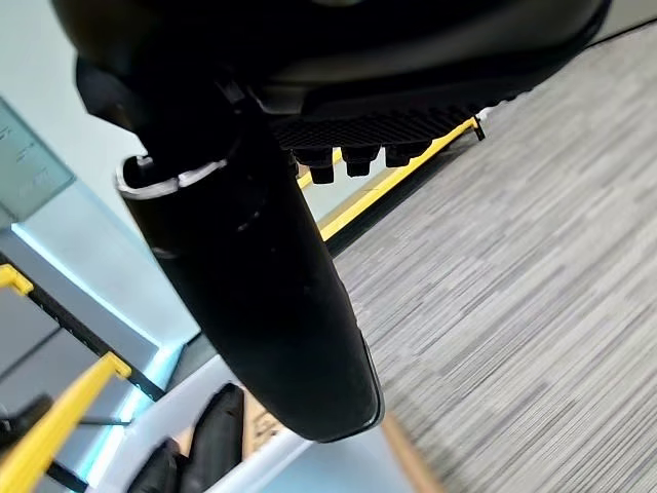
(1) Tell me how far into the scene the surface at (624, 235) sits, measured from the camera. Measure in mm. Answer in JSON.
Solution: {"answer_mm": 885}
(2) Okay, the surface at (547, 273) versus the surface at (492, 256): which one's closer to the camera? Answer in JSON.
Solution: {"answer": "surface at (547, 273)"}
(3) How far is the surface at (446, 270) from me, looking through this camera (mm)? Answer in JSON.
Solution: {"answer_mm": 1308}
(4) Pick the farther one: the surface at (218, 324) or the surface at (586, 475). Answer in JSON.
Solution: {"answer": "surface at (586, 475)"}
